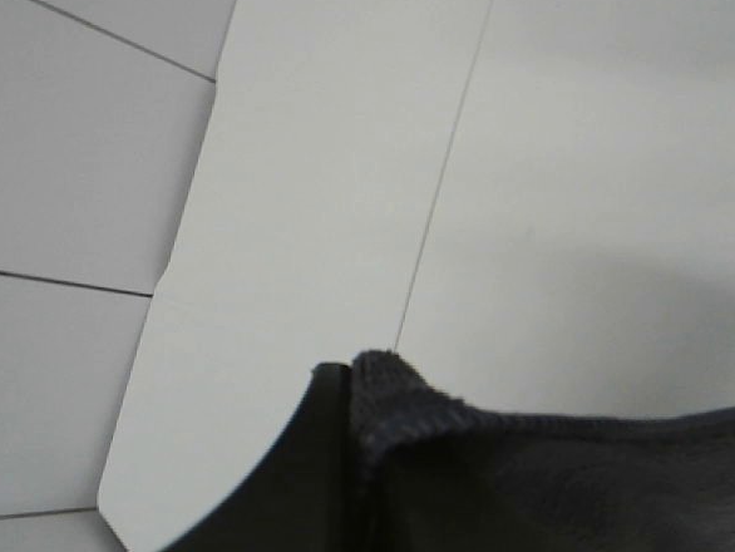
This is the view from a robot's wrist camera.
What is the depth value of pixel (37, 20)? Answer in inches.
37.0 in
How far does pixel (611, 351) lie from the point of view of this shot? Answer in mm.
528 mm
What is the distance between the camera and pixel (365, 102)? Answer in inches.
32.0 in
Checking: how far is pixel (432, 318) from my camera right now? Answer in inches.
26.5 in
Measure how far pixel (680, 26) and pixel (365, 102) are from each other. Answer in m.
0.391 m
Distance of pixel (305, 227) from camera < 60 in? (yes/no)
yes
